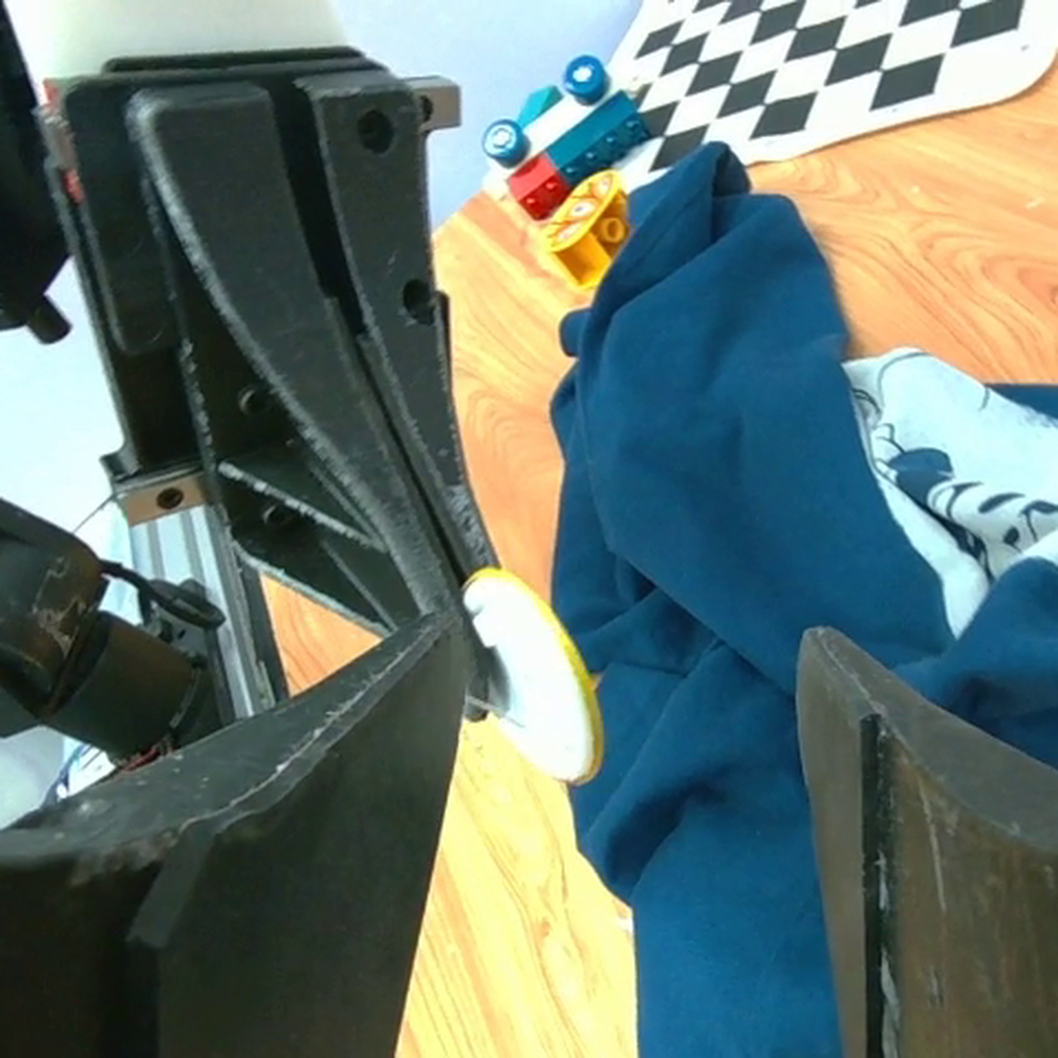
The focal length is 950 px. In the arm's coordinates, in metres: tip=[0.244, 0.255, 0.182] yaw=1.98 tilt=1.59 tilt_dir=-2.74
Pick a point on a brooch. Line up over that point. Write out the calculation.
Brooch: pixel (538, 673)
Going straight down, the gripper lands at: (943, 938)
Offset right in the image ≈ -0.025 m
Offset up in the image ≈ 0.007 m
Image right, in the arm's axes = (cos(yaw), sin(yaw)) = (cos(1.98), sin(1.98)) = (-0.398, 0.917)
Image up, in the arm's axes = (-sin(yaw), cos(yaw)) = (-0.917, -0.398)
Move = offset right * image right + offset up * image up = -0.025 * (-0.398, 0.917) + 0.007 * (-0.917, -0.398) = (0.004, -0.026) m
Target = tip + move = (0.244, 0.255) + (0.004, -0.026) = (0.248, 0.229) m
Length of the move = sqrt(0.004^2 + (-0.026)^2) = 0.026 m
Lined up already (within 0.02 m)? 0.026 >= 0.02, so no
